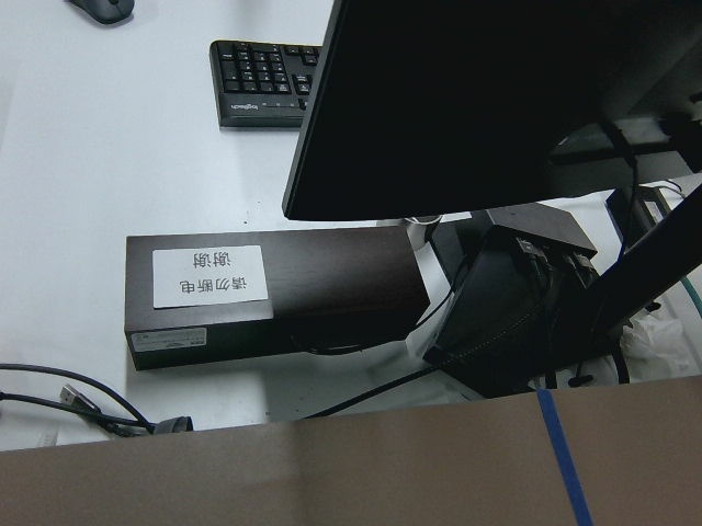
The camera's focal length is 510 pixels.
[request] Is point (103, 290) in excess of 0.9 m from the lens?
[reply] no
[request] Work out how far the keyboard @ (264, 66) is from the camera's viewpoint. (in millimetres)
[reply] about 612 mm
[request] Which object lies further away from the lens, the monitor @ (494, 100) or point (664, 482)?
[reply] point (664, 482)
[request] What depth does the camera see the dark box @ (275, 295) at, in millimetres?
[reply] about 381 mm
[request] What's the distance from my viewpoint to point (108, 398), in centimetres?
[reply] about 36.5 cm
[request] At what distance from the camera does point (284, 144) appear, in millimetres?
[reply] about 570 mm
